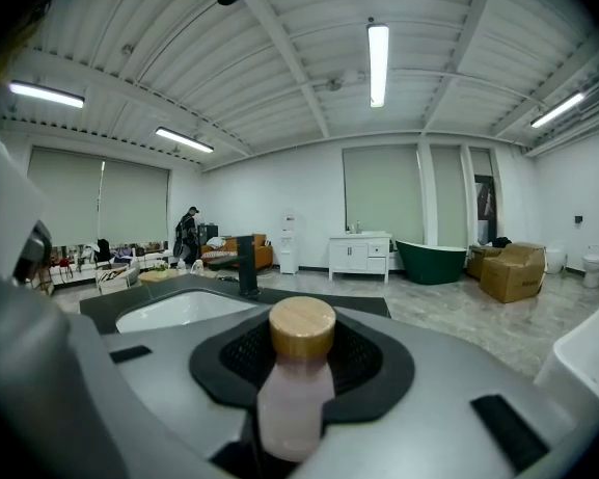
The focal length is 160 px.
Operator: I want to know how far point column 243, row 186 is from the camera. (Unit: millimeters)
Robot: 3769 millimeters.
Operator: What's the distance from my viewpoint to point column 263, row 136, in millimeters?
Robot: 2942 millimeters.
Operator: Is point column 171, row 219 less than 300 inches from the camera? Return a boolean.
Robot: True
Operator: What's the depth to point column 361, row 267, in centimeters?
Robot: 243.6 centimeters.
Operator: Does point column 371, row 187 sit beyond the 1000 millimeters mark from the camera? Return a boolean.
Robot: True
